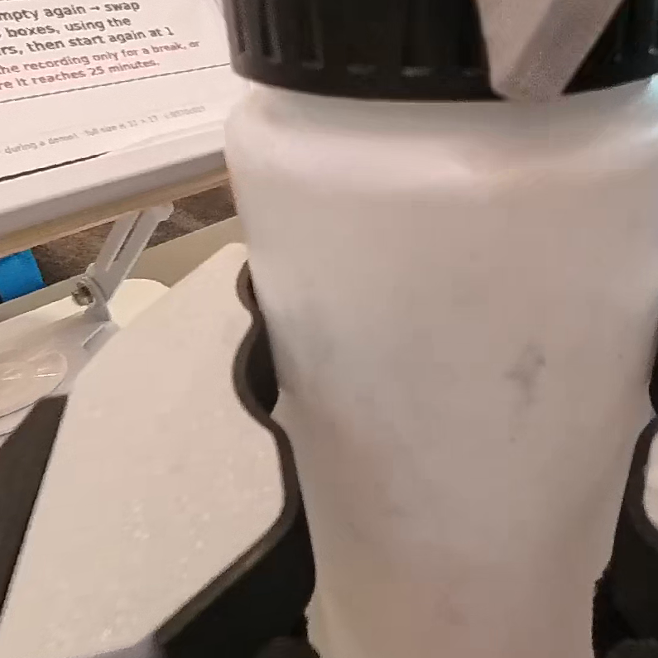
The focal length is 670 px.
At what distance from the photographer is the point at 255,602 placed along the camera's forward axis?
7.3 cm

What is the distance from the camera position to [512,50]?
0.060 m

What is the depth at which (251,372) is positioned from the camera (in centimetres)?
10.1

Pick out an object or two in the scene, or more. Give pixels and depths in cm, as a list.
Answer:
- white bottle (455,362): 8.7 cm

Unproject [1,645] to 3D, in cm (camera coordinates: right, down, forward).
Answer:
(-2.8, 2.8, 7.0)

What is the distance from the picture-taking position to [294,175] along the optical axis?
8.3 cm

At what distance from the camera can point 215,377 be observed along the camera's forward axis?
9.6 centimetres

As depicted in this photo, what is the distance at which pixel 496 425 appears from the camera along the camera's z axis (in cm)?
9.1

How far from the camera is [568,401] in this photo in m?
0.090

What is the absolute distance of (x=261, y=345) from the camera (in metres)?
0.105
